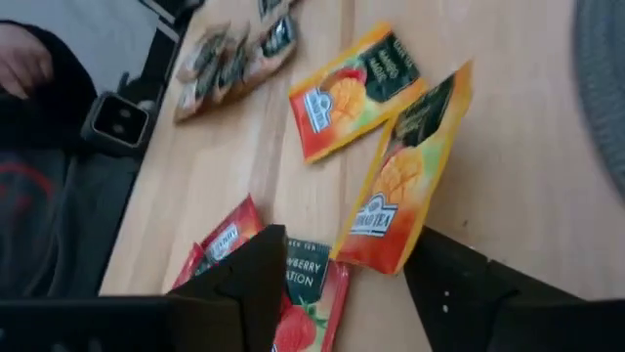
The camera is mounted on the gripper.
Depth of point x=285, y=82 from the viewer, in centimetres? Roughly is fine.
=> 22 cm.
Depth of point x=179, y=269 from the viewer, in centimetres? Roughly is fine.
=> 21 cm.
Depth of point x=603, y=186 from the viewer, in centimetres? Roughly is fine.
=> 10 cm.
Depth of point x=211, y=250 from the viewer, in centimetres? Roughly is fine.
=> 19 cm.
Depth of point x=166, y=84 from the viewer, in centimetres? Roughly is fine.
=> 35 cm.
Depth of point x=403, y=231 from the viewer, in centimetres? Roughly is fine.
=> 9 cm.
